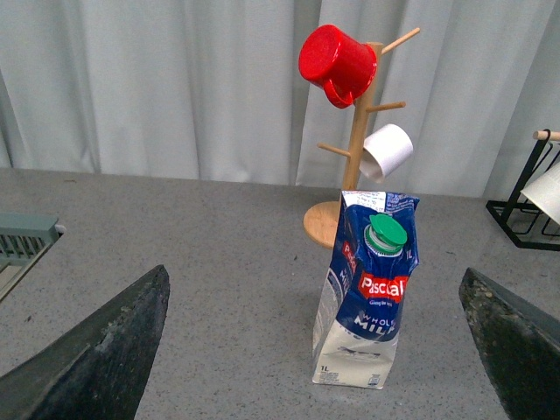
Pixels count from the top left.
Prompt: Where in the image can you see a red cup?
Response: (x=338, y=55)

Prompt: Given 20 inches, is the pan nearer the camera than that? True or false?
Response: No pan in view

